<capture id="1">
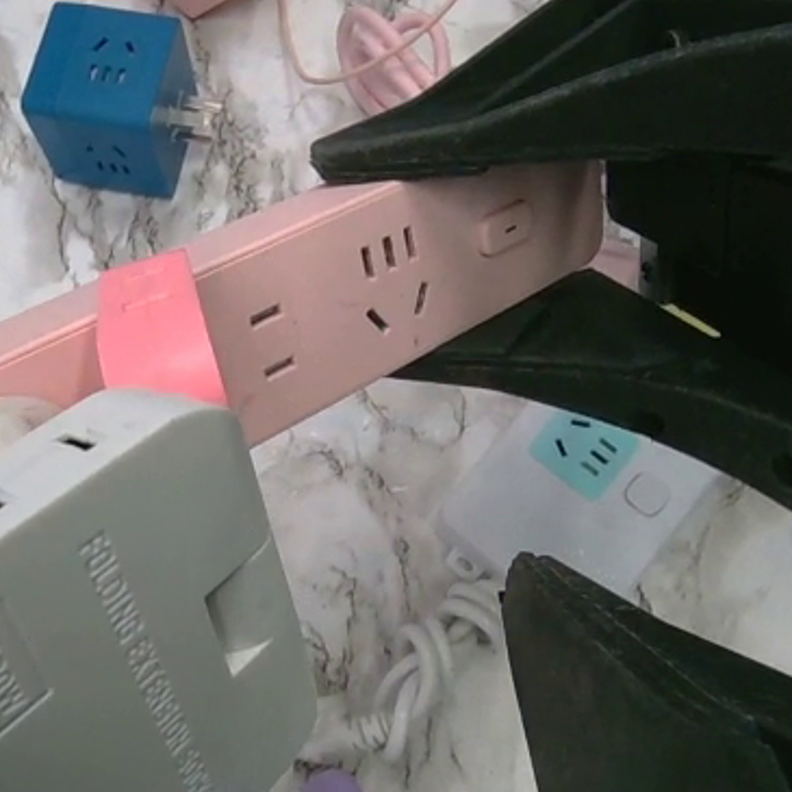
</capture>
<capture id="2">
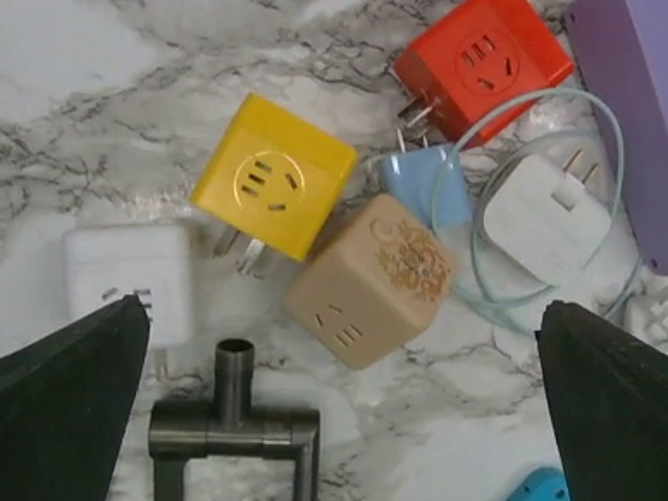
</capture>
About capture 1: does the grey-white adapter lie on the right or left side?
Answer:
left
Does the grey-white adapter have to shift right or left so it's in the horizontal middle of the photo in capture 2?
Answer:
left
